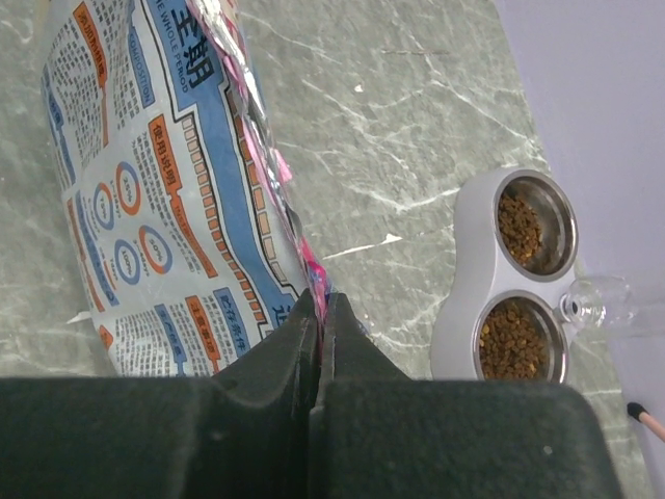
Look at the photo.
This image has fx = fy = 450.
Query: Quick one: depth of pixel <650, 270>? Answer in cm.
Result: 54.0 cm
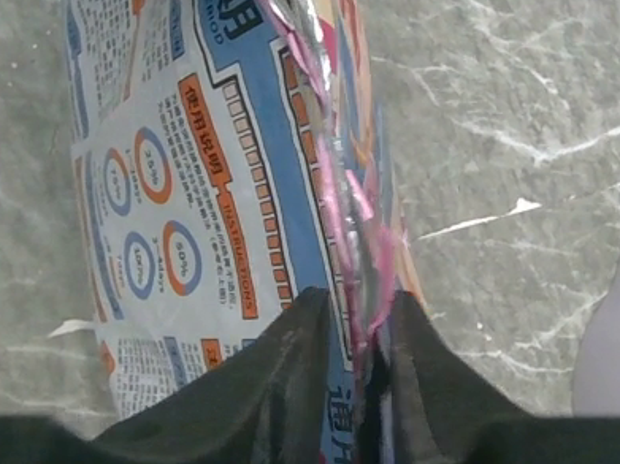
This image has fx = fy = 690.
Query: Quick one: depth of pixel <325, 369>? Answer in cm.
Result: 13.3 cm
